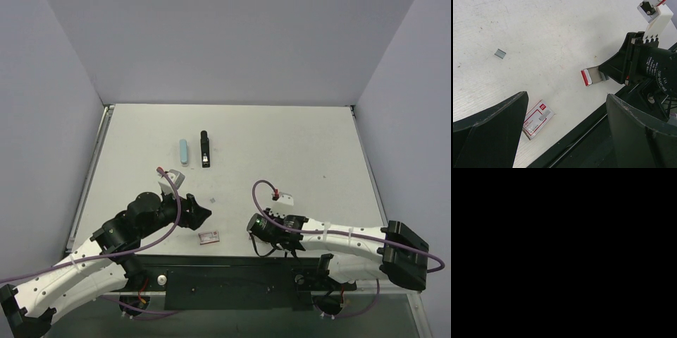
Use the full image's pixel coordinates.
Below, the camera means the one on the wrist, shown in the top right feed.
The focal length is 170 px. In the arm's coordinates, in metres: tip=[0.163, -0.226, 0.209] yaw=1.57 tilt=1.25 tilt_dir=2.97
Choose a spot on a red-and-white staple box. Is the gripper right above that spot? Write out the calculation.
Red-and-white staple box: at (538, 119)
Spot straight below the gripper: (523, 114)
Offset right in the image ≈ 0.026 m
Offset up in the image ≈ -0.007 m
Image right, in the arm's axes = (cos(yaw), sin(yaw)) = (cos(1.57), sin(1.57)) = (0.001, 1.000)
Image up, in the arm's axes = (-sin(yaw), cos(yaw)) = (-1.000, 0.001)
Move = offset right × image right + offset up × image up = 0.026 × (0.001, 1.000) + (-0.007) × (-1.000, 0.001) = (0.007, 0.026) m
New position = tip + move = (0.163, -0.226) + (0.007, 0.026) = (0.170, -0.200) m
Length of the move = √(0.007² + 0.026²) = 0.027 m
Lined up (within 0.02 m)? 0.027 ≥ 0.02, so no
